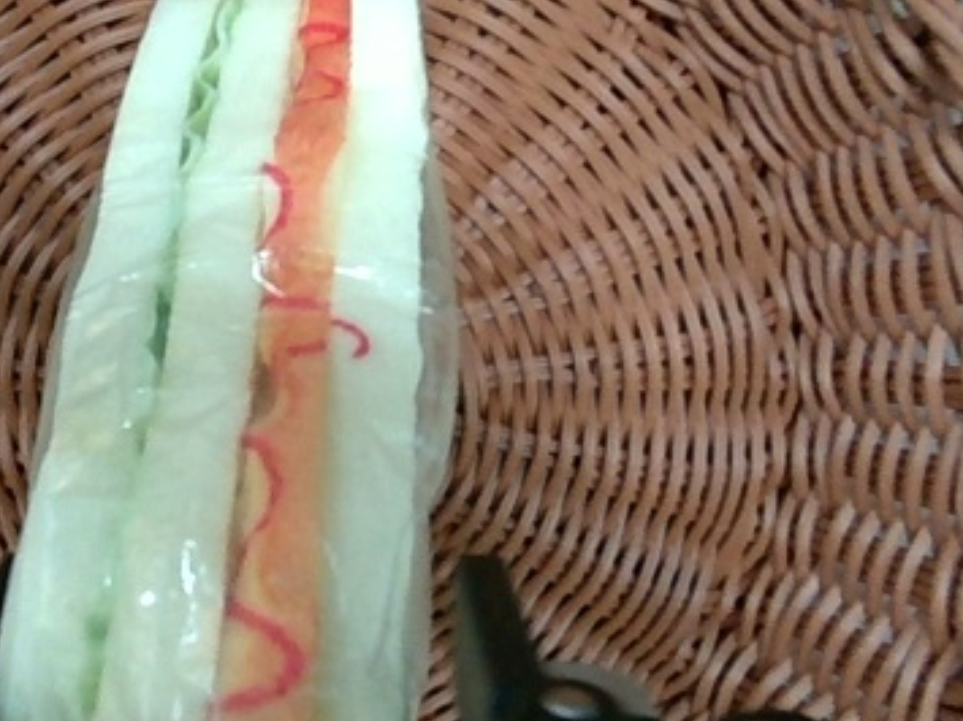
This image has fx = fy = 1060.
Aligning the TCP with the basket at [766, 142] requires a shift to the right.
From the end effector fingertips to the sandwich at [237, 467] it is 4.4 centimeters.
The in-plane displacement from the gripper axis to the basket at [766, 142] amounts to 9.9 centimeters to the right and 6.8 centimeters up.
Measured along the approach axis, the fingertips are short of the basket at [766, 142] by 6.1 centimeters.
